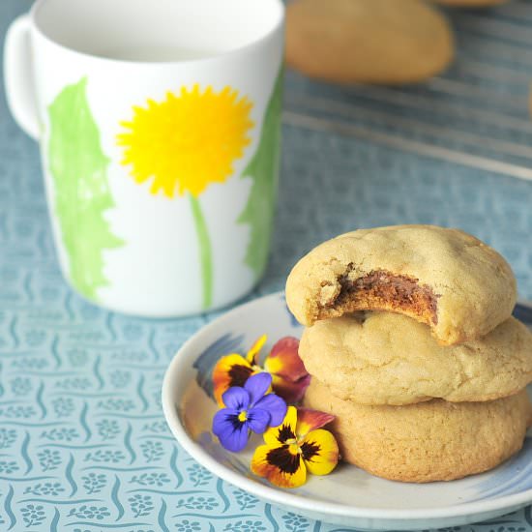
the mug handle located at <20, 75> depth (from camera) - 0.55 metres
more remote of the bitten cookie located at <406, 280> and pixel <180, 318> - pixel <180, 318>
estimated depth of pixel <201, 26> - 0.56 metres
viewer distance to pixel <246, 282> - 0.57 metres
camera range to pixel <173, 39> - 0.57 metres
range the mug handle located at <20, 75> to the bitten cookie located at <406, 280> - 0.19 metres
